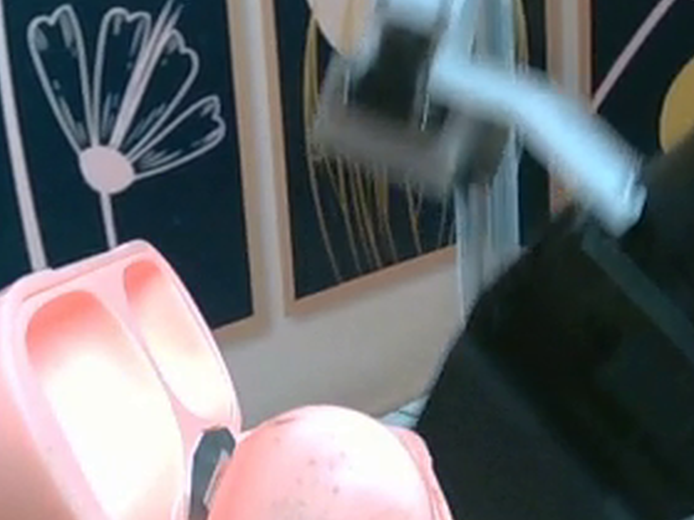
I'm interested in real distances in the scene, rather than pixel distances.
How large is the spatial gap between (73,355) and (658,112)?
2.591ft

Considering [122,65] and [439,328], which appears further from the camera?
[439,328]

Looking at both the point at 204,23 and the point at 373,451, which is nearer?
the point at 373,451

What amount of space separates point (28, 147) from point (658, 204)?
48.0 cm

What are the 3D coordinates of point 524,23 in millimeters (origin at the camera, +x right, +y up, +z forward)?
(157, 210, 866)

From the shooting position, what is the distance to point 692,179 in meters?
0.20

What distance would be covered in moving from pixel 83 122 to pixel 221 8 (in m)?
0.14

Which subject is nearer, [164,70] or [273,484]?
[273,484]

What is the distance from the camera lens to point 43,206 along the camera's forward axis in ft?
2.02

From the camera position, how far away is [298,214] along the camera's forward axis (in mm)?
778

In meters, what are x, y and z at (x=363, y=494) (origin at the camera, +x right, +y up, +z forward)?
(0.001, -0.015, 0.063)

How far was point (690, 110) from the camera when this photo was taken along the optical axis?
783mm

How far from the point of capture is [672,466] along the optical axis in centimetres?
19.3

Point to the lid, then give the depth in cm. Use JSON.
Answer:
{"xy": [48, 424], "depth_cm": 6.0}

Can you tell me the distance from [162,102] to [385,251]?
0.27 metres

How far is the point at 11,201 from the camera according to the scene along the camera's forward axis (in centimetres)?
59.9

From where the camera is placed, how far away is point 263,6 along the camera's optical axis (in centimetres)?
72.1

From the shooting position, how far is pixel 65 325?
0.07 metres
